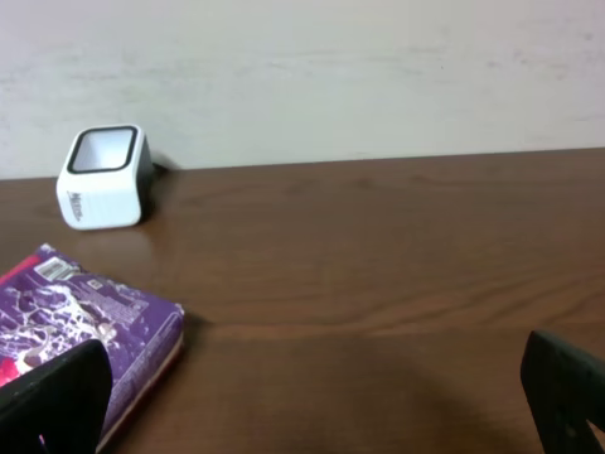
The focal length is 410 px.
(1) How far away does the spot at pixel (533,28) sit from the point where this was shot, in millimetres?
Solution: 534 mm
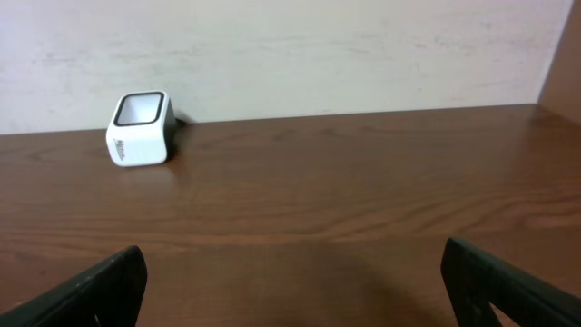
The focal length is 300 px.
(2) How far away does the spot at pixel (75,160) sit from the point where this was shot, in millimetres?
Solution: 496 mm
